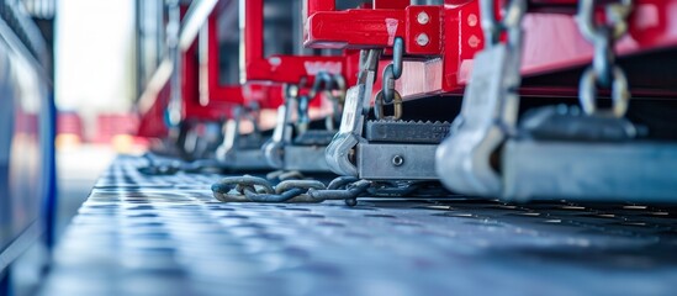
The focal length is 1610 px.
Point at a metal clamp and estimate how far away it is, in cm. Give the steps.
Pixel: (353, 116)
Endpoints: (337, 173), (373, 49)
Size in pixels = √((373 - 337)² + (173 - 49)²) = 129 px
Real size ≈ 14.4 cm
Depth = focal length × real size / size in pixels = 1610 × 14.4 / 129 = 179.7 cm
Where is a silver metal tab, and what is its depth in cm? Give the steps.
Pixel: (481, 123)
Endpoints: (461, 191), (504, 45)
Size in pixels = √((504 - 461)² + (191 - 45)²) = 152 px
Real size ≈ 12.6 cm
Depth = focal length × real size / size in pixels = 1610 × 12.6 / 152 = 133.5 cm
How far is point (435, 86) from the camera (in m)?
1.89
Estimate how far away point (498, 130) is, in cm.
130.1
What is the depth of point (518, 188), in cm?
128.4
